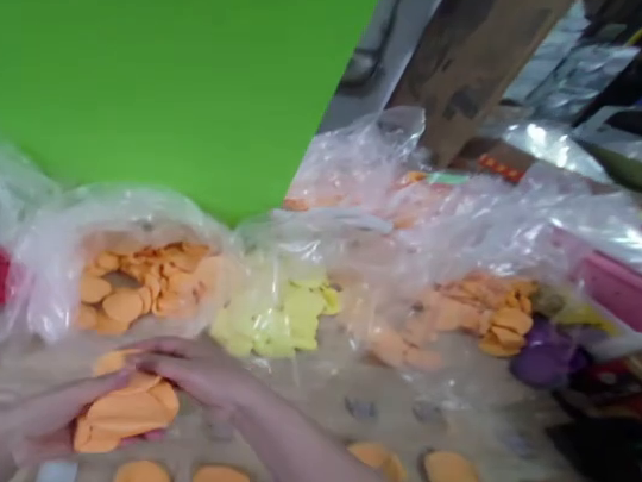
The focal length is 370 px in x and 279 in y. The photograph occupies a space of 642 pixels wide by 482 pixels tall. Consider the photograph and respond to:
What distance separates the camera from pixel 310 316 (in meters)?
0.592

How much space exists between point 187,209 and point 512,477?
0.566 m

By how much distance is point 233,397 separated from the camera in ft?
0.870

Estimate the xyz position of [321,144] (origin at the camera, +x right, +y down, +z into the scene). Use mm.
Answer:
(-8, -221, 757)

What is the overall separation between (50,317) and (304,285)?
0.388 metres

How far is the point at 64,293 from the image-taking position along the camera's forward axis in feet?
1.181

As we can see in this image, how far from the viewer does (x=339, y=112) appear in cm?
137.4

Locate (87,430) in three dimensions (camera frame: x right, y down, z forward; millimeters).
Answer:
(-168, 189, 221)

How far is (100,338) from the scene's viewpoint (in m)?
0.394

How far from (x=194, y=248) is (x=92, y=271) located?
175 millimetres

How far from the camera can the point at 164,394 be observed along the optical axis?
259 mm

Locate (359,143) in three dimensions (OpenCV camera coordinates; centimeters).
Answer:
(5.7, -23.3, 81.8)

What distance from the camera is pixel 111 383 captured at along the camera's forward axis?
0.234 meters

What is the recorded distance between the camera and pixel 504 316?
716mm

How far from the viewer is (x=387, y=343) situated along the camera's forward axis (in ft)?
1.900
